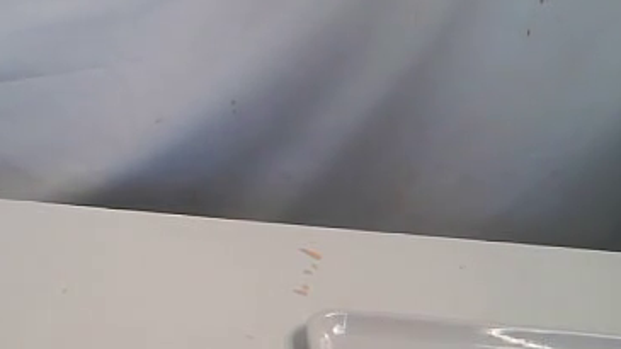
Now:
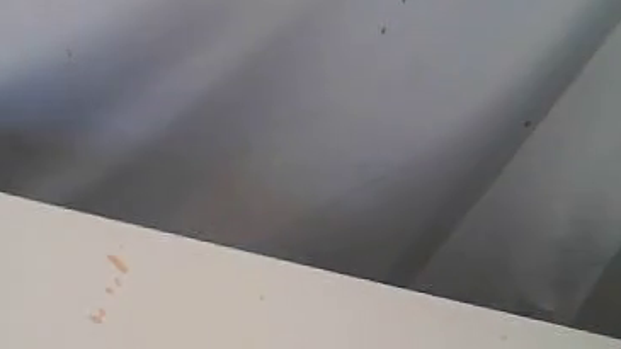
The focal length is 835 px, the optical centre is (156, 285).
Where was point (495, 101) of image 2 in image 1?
out of view
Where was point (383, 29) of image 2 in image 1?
[529, 24]
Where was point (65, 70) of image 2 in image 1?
[230, 122]
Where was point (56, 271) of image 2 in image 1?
[255, 262]
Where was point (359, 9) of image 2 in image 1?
[500, 9]
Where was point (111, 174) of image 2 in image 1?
[285, 216]
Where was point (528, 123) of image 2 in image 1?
out of view
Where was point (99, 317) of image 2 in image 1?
[303, 289]
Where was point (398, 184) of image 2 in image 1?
[579, 177]
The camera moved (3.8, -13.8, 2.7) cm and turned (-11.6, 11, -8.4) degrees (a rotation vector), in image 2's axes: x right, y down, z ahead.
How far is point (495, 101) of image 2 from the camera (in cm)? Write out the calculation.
In image 1: out of view, so can't triangulate
Depth ≈ 85.6 cm
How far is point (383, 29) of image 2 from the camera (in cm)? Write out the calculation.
In image 1: (529, 24)
Lens distortion: small
Without the rotation = (529, 24) rotated by (11.6, -11, 8.4) degrees = (417, -101)
Disparity in y = -101 - 29 = -130 px
Pixels from centre = -101 - 285 = -386 px
Depth = (focal length × move down - pixels from centre × move ahead) / disparity = (835 × (-13.8) - (-386) × 2.7) / (-130) = (-11523 - (-1042.2)) / (-130) = -10480.8 / (-130) = 80.6 cm
